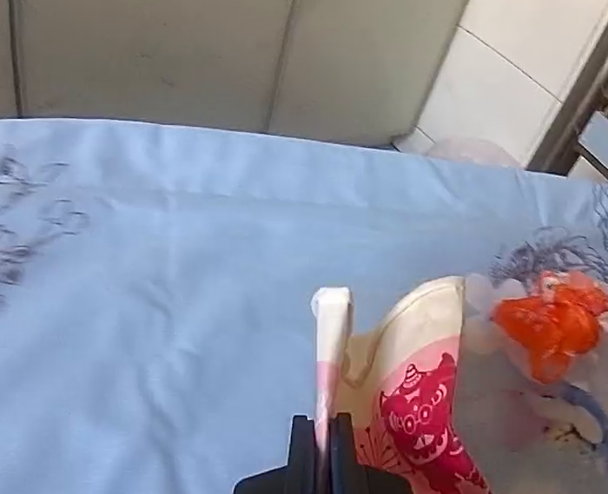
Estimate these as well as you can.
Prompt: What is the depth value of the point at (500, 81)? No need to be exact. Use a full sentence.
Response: Measured from the camera, the point at (500, 81) is 36 inches away.

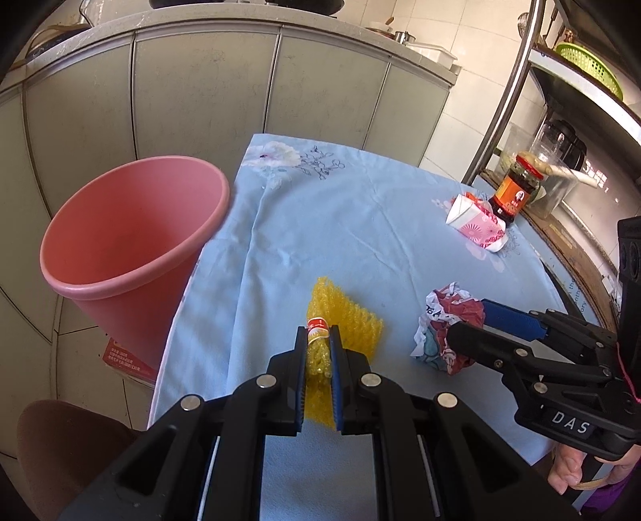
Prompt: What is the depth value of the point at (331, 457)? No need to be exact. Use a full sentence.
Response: Measured from the camera, the point at (331, 457) is 4 inches away.

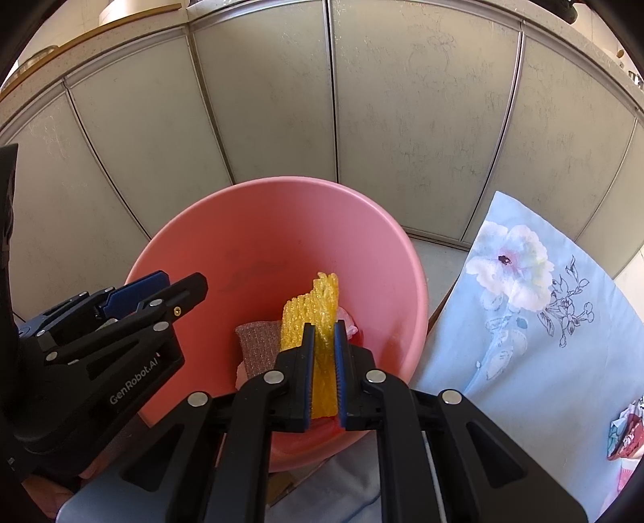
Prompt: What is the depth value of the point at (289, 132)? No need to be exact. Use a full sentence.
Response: Measured from the camera, the point at (289, 132) is 23 inches away.

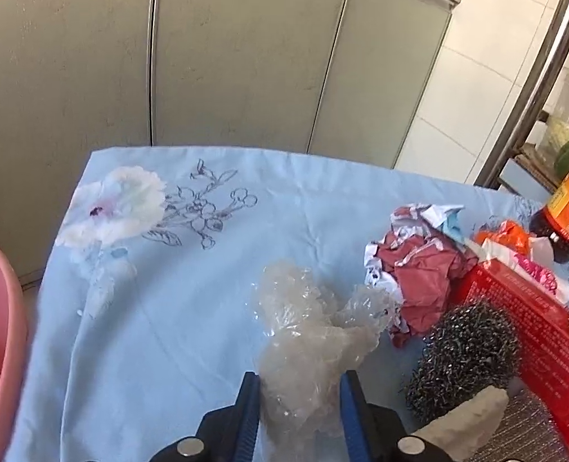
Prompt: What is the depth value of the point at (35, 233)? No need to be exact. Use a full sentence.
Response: Measured from the camera, the point at (35, 233) is 24 inches away.

